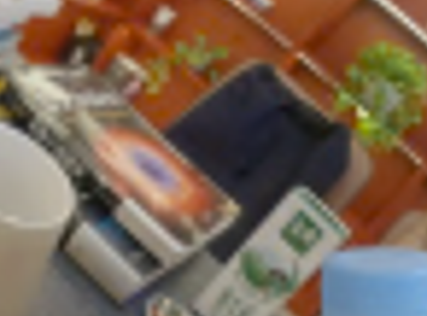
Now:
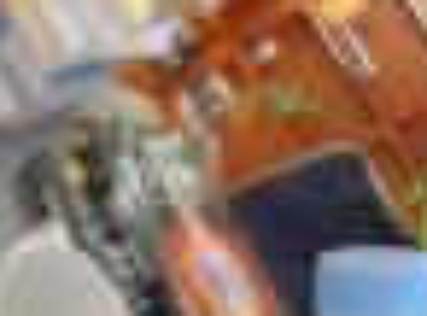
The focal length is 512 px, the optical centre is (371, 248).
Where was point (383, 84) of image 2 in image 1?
[281, 12]
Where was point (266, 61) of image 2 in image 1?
[165, 27]
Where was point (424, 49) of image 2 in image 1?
out of view
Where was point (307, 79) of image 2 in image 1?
[208, 29]
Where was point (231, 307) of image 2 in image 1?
[164, 187]
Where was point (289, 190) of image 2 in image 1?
[211, 116]
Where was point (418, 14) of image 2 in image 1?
out of view
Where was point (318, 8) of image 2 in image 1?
out of view
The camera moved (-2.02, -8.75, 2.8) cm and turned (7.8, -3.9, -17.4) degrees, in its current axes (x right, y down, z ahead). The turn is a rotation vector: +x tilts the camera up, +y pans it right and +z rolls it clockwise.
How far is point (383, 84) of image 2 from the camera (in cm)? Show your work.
Match in image 1: (281, 12)
Lens distortion: too large to triangulate
Depth by eye ≈ 238.1 cm
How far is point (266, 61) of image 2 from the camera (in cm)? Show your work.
Match in image 1: (165, 27)
Lens distortion: too large to triangulate
Depth by eye ≈ 241.4 cm
